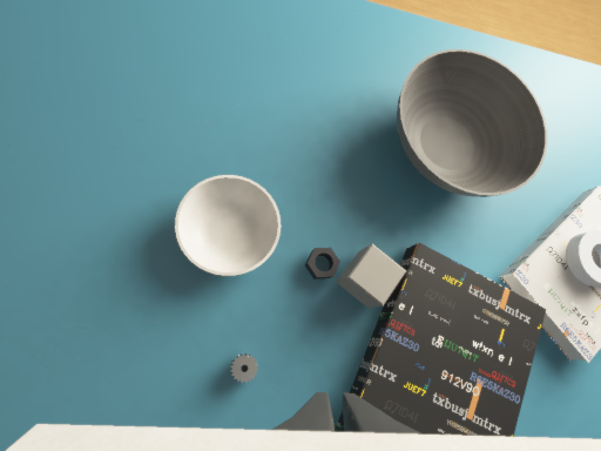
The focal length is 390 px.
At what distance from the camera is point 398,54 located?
0.539m

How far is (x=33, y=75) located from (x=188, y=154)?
0.626ft

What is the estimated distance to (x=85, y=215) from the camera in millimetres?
412

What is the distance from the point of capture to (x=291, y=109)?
1.599ft

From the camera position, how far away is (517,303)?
17.34 inches

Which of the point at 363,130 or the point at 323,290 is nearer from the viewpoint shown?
the point at 323,290

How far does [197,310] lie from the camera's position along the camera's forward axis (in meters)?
0.408

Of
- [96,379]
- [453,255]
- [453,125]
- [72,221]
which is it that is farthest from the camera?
[453,125]

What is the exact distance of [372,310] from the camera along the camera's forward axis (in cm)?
44.2

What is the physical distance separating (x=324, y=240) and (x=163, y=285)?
18.1cm

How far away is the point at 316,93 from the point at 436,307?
29.5cm

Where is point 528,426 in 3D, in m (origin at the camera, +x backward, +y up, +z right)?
(-0.441, -0.226, 0.256)

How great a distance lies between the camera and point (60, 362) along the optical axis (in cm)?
37.4

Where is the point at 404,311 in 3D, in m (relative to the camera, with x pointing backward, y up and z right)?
(-0.414, -0.091, 0.109)

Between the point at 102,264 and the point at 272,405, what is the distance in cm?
22.5

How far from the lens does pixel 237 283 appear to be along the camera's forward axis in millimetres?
423

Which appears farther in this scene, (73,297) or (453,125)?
(453,125)
